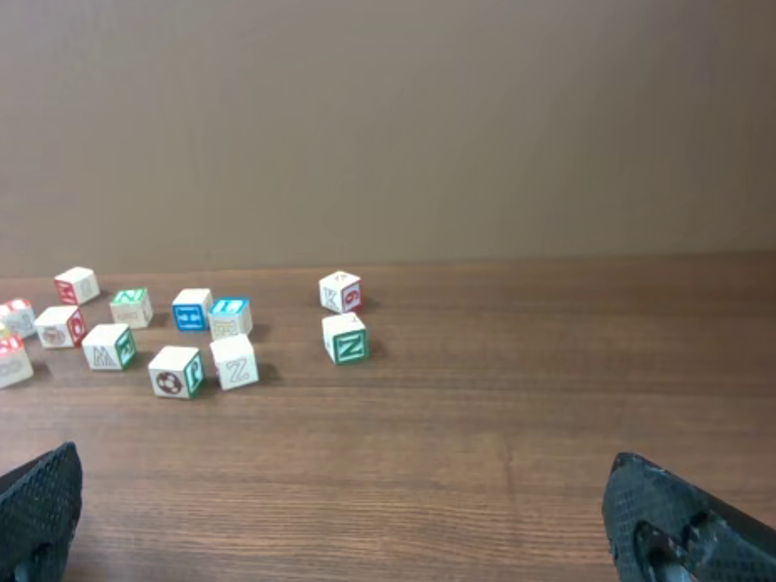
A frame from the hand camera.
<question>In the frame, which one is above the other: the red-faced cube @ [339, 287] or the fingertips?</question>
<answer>The red-faced cube @ [339, 287].</answer>
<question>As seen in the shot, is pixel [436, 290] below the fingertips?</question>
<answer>No.</answer>
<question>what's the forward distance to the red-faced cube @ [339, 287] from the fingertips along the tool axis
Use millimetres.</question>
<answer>400 mm.</answer>
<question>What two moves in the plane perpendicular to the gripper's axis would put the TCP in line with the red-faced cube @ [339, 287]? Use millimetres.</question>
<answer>Left: 7 mm, then down: 154 mm.</answer>
